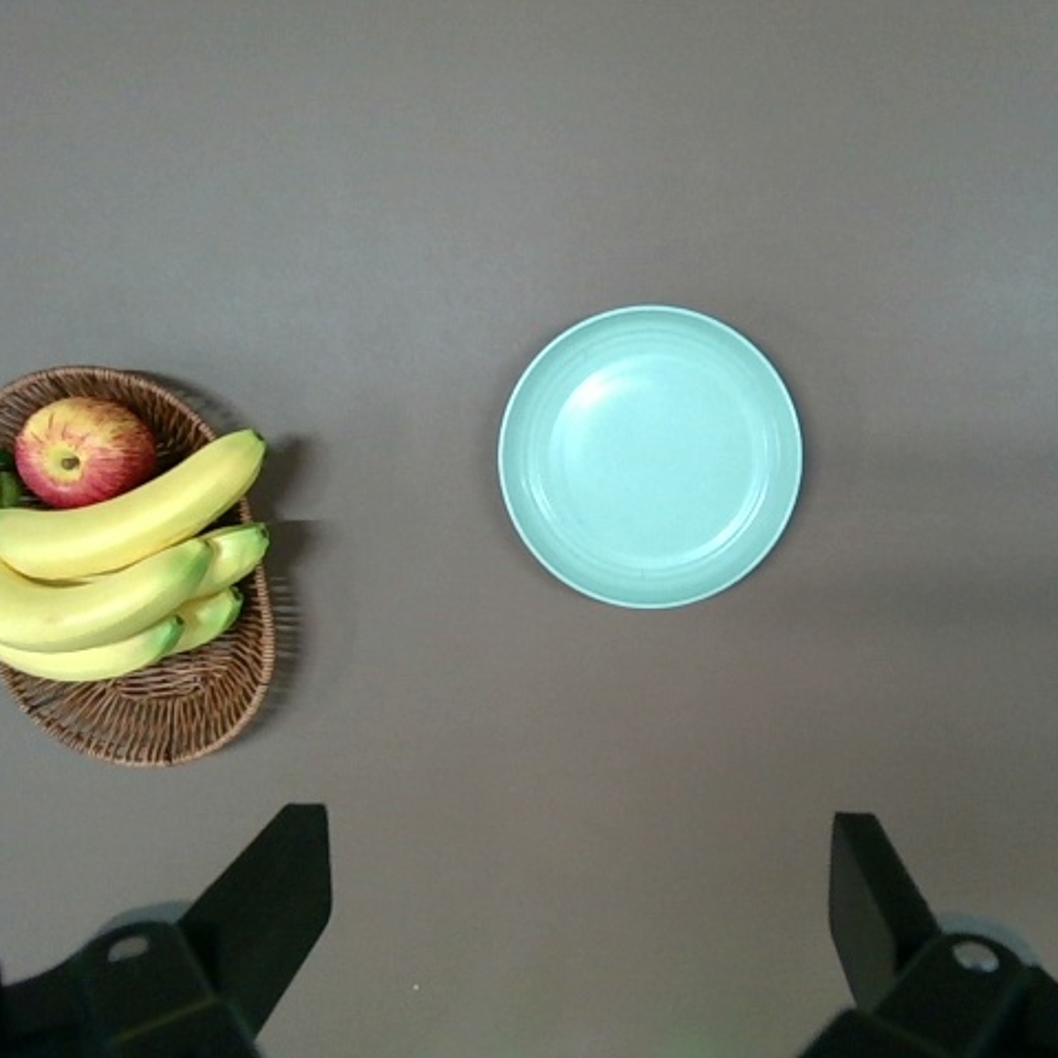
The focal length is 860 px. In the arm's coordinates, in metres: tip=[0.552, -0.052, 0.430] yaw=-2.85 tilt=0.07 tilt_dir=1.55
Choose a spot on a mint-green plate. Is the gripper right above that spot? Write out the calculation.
Mint-green plate: at (651, 428)
Where the gripper would land: (633, 535)
Offset right in the picture ≈ 0.013 m
Offset up in the picture ≈ 0.072 m
Picture right, in the arm's axes = (cos(yaw), sin(yaw)) = (cos(-2.85), sin(-2.85)) = (-0.958, -0.287)
Picture up, in the arm's axes = (-sin(yaw), cos(yaw)) = (0.287, -0.958)
Move = offset right × picture right + offset up × picture up = 0.013 × (-0.958, -0.287) + 0.072 × (0.287, -0.958) = (0.008, -0.073) m
Target = tip + move = (0.552, -0.052) + (0.008, -0.073) = (0.560, -0.125) m
Length of the move = √(0.008² + (-0.073)²) = 0.073 m
Lined up (within 0.02 m)? 0.073 ≥ 0.02, so no
